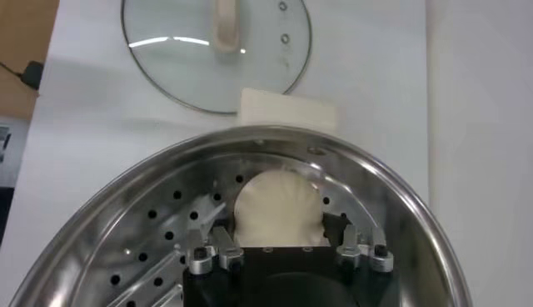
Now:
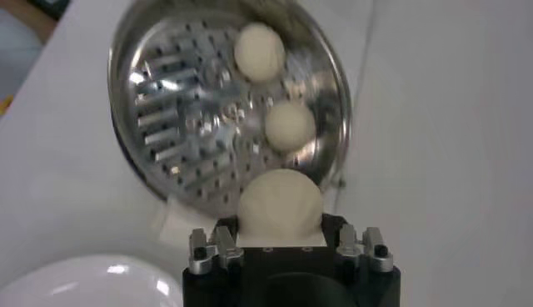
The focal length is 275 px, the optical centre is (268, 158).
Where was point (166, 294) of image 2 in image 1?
out of view
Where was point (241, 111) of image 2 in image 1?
out of view
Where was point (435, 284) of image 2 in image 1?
out of view
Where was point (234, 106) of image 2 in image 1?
out of view
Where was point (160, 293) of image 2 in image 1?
out of view
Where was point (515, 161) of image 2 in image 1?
out of view
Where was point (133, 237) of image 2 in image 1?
out of view
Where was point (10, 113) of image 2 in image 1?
out of view
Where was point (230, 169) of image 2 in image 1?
out of view
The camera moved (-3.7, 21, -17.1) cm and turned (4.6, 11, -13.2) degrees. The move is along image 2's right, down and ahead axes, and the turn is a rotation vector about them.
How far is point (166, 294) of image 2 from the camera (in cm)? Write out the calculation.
Same point in image 1: out of view, so can't triangulate
Depth ≈ 42.7 cm
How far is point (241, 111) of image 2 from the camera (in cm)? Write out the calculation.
Same point in image 1: out of view, so can't triangulate
Depth ≈ 38.7 cm
